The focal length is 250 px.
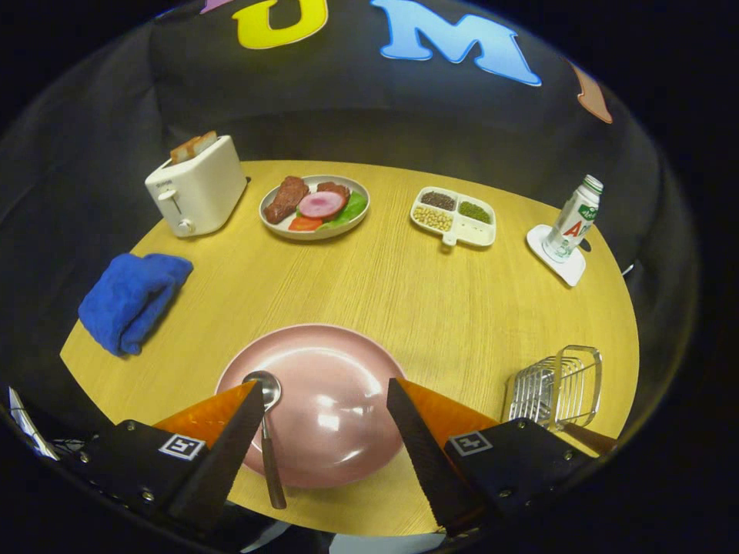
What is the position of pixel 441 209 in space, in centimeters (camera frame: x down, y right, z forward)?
(-14.1, 13.6, 43.9)

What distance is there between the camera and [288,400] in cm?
20.9

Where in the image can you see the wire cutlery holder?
(557, 388)

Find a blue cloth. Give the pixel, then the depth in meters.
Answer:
(134,300), 0.204 meters

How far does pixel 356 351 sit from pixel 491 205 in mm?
468

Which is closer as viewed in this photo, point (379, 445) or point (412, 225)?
point (379, 445)

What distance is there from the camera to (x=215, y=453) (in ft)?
0.175

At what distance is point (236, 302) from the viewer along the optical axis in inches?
11.44

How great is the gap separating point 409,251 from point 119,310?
41.5 cm

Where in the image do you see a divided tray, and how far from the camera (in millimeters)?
(455, 216), 425 millimeters

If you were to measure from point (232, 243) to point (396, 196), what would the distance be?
0.333m

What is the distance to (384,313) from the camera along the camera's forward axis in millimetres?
299

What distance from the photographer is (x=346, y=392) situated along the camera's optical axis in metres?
0.220

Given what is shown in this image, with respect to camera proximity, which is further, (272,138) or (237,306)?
(272,138)

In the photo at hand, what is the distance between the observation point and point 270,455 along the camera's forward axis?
0.157m

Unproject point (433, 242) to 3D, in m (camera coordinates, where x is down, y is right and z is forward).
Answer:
(-0.063, 0.105, 0.396)

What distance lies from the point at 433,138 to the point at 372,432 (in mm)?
670

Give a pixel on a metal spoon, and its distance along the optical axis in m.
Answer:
(271, 457), 0.155 m

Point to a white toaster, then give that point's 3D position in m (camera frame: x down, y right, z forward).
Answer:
(197, 188), at (-0.165, -0.261, 0.305)

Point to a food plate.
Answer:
(313, 207)

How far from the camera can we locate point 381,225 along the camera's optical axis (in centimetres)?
42.0

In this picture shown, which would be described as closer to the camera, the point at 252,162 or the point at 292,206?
the point at 292,206

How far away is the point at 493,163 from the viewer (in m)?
0.528
